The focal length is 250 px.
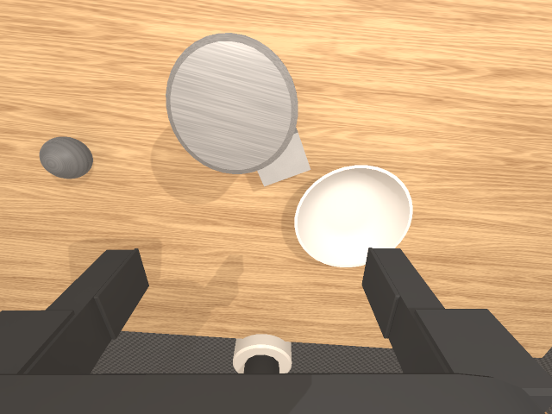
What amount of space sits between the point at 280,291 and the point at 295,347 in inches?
57.92

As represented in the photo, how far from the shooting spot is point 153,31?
215 mm

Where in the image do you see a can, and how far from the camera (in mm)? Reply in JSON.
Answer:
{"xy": [231, 103], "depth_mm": 137}

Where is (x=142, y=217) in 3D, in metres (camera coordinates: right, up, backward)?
(-0.155, -0.013, -0.296)

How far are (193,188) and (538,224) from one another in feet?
1.301

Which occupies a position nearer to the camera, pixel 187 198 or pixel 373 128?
pixel 373 128

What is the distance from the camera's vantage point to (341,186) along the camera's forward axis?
272 millimetres

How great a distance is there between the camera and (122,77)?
23.1 cm

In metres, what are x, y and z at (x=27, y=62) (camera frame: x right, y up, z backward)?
(-0.221, 0.129, -0.227)

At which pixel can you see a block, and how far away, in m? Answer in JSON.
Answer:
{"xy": [286, 163], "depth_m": 0.238}

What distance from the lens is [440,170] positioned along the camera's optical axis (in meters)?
0.267

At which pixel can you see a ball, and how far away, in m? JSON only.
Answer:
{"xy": [65, 157], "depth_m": 0.229}

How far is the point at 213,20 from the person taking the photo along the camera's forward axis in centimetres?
21.2

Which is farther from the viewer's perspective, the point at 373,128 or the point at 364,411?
the point at 373,128

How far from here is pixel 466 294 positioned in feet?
1.127

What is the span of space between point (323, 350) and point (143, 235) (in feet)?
5.356

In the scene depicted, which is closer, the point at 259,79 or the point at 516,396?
the point at 516,396

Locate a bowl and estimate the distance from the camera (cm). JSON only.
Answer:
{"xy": [353, 215], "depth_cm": 28.7}

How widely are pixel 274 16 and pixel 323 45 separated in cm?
4.6

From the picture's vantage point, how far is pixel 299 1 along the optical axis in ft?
0.674

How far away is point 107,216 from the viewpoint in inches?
11.62
